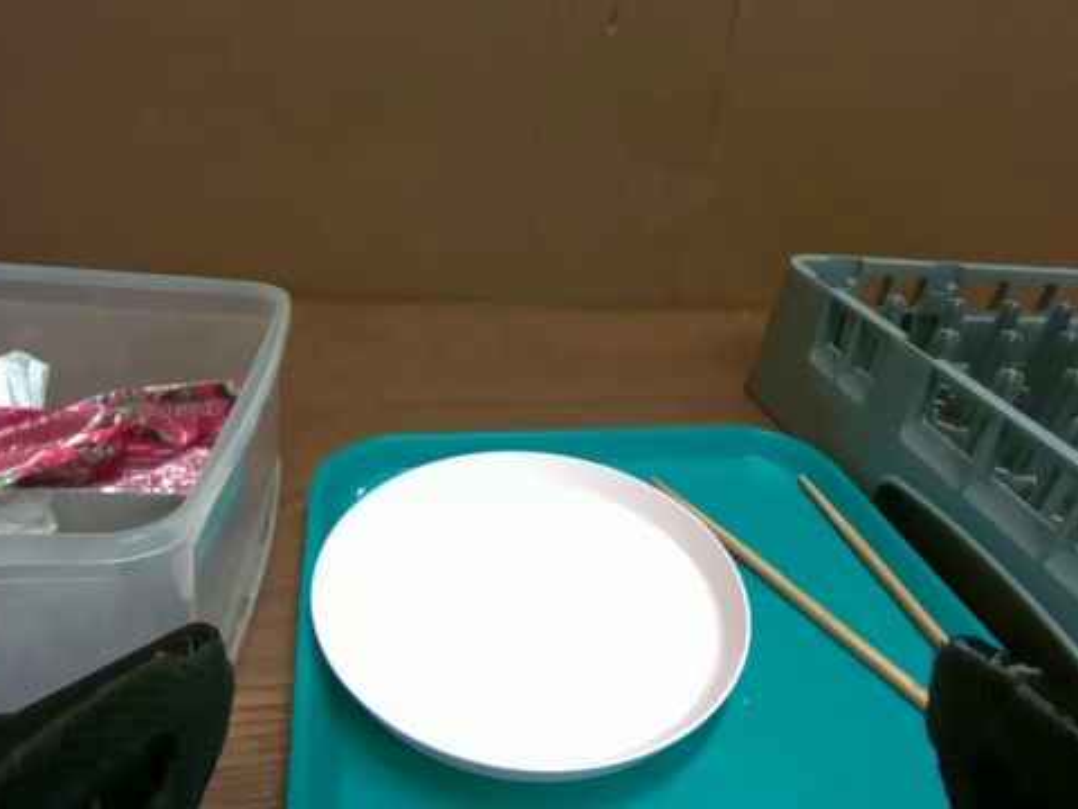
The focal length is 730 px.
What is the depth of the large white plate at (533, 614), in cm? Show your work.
True size ≈ 18.3 cm
Edge pixels: (313, 615), (748, 615)
Size in pixels = 748 - 313 = 435 px
Distance from the camera = focal length * true size / size in pixels = 730 * 18.3 / 435 = 30.7 cm
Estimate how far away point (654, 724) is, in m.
0.28
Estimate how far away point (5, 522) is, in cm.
28.0
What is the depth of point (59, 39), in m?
0.47
